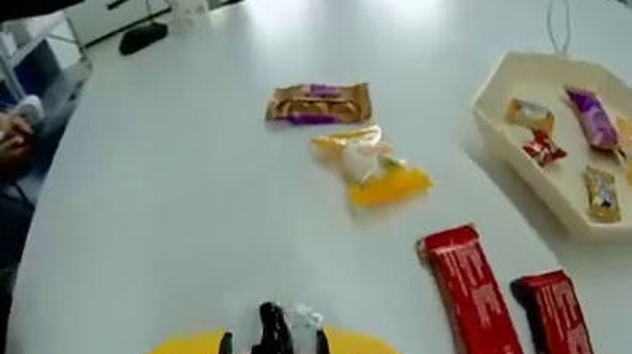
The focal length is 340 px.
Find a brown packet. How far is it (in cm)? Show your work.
Position in the image: (318, 104)
Edges: (268, 104), (371, 104)
Apparent span = 371 - 268 = 103 px
Real span: about 8.4 cm
Depth = focal length * real span / apparent span = 340 * 8.4 / 103 = 27.7 cm
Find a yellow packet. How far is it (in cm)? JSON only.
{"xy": [371, 168], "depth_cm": 19.9}
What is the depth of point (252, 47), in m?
0.418
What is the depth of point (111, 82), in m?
0.459
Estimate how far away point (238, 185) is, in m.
0.238
